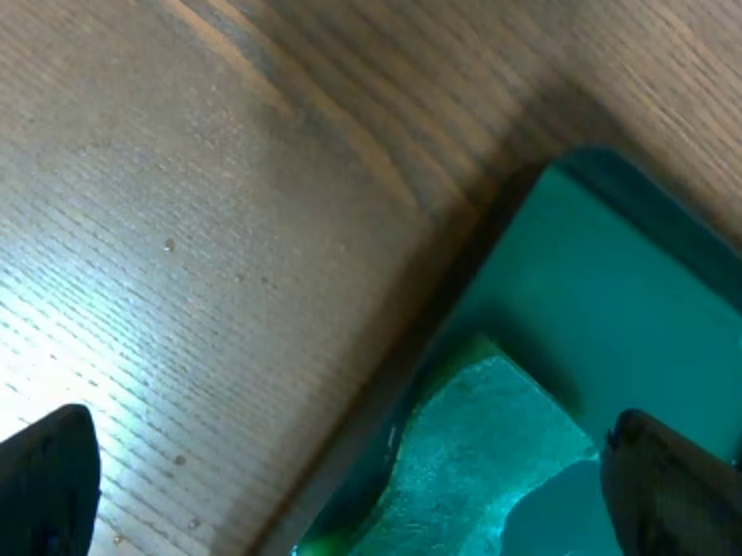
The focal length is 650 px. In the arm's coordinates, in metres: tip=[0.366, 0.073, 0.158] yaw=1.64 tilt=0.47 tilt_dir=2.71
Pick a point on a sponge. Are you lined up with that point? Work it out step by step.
Sponge: at (493, 439)
Going straight down, the gripper lands at: (250, 277)
Error right in the picture ≈ 0.092 m
Error up in the picture ≈ -0.063 m
Picture right, in the arm's axes = (cos(yaw), sin(yaw)) = (cos(1.64), sin(1.64)) = (-0.069, 0.998)
Picture up, in the arm's axes = (-sin(yaw), cos(yaw)) = (-0.998, -0.069)
Move = error right * picture right + error up * picture up = 0.092 * (-0.069, 0.998) + (-0.063) * (-0.998, -0.069) = (0.057, 0.096) m
Goal = tip + move = (0.366, 0.073) + (0.057, 0.096) = (0.423, 0.169) m
Length of the move = sqrt(0.057^2 + 0.096^2) = 0.112 m
Lined up (within 0.02 m)? 0.112 >= 0.02, so no
